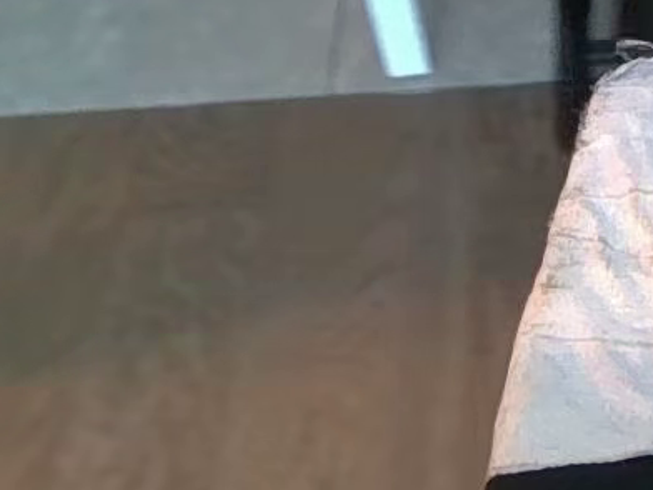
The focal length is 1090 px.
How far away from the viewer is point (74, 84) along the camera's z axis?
1.177 m

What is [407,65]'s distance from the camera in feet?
3.485

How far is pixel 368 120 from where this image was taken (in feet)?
3.476

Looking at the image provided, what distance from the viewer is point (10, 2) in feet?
4.218

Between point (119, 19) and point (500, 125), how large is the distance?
45.3 centimetres

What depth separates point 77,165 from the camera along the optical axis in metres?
1.107

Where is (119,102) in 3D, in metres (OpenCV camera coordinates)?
(-0.197, -0.144, 1.146)

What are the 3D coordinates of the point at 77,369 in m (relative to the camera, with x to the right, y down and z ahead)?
(-0.193, 0.098, 0.964)

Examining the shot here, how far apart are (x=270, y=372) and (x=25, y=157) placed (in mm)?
370

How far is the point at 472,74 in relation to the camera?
1.065 meters

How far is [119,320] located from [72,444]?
11.1 cm

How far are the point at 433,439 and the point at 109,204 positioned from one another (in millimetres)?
400

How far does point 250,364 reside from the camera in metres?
0.927

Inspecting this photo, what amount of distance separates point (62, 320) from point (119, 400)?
10.4 centimetres

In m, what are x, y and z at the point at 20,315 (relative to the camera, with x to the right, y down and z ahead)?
(-0.248, 0.057, 1.012)

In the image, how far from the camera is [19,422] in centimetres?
94.8

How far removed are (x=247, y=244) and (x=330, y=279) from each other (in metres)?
0.089

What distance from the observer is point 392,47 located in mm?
1047
